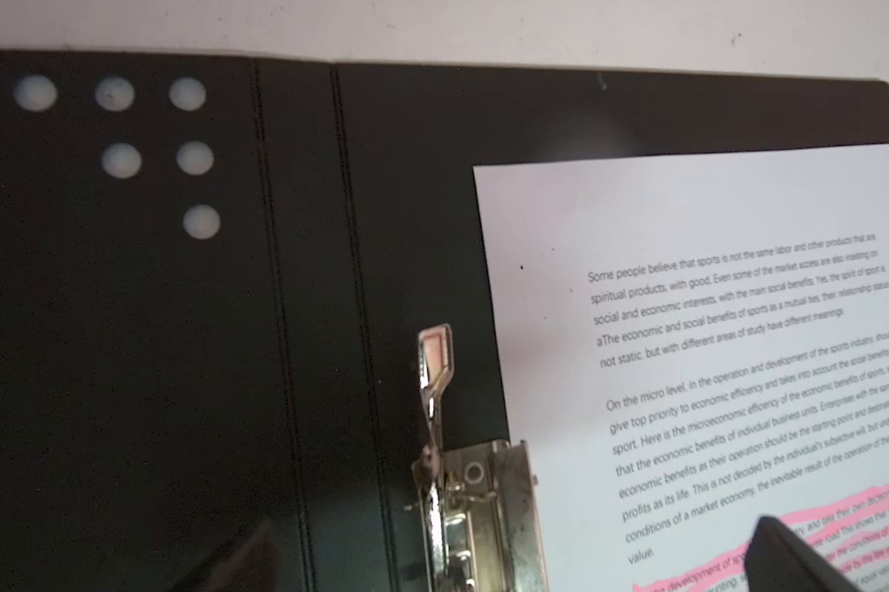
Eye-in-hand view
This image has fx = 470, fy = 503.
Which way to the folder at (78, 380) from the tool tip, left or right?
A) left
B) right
A) left
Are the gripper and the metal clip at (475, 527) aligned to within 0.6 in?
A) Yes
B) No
B) No
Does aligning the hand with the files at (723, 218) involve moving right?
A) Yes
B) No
A) Yes
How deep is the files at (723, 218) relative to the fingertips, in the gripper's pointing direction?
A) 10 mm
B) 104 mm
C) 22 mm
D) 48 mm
B) 104 mm
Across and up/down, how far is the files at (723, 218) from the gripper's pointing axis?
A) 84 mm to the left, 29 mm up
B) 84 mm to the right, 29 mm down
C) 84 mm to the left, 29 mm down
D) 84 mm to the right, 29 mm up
D) 84 mm to the right, 29 mm up
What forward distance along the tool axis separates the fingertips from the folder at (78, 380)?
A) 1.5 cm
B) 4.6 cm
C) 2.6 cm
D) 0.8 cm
C) 2.6 cm
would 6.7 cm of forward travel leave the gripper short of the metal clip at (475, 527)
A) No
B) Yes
A) No
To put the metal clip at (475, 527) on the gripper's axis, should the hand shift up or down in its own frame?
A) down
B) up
A) down
